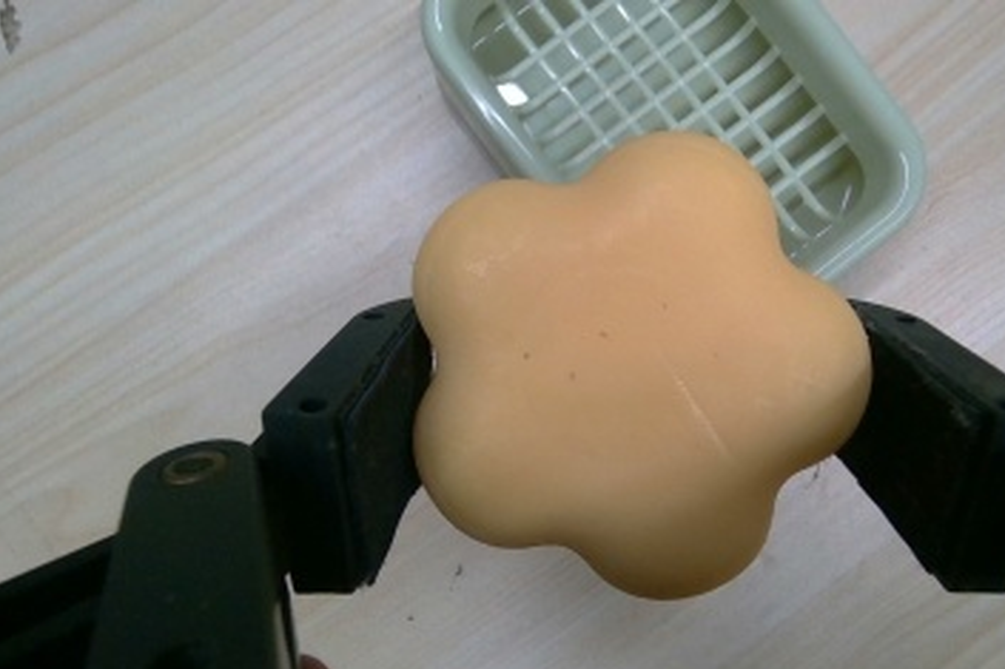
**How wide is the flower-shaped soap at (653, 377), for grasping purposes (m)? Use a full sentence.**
A gripper closing on the flower-shaped soap at (653, 377) needs an opening of about 0.057 m.

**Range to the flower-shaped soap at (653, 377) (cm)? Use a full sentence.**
The estimated depth of the flower-shaped soap at (653, 377) from the camera is 7.8 cm.

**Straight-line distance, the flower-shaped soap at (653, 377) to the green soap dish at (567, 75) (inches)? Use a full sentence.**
The Euclidean distance from the flower-shaped soap at (653, 377) to the green soap dish at (567, 75) measures 4.9 in.

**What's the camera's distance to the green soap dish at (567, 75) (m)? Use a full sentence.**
The distance from the camera to the green soap dish at (567, 75) is 0.172 m.

